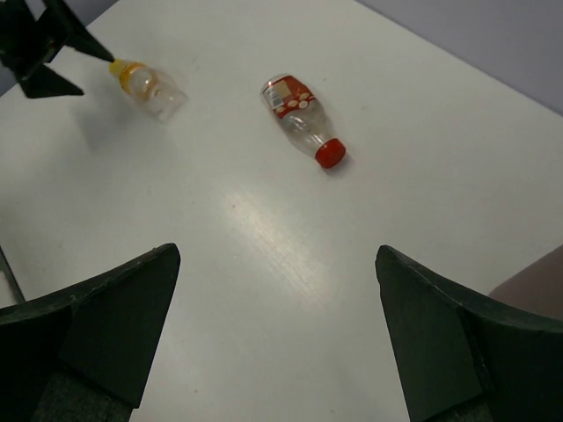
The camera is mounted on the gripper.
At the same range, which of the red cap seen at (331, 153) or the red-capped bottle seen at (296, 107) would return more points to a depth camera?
the red-capped bottle
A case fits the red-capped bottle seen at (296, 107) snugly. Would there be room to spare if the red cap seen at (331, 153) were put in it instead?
yes
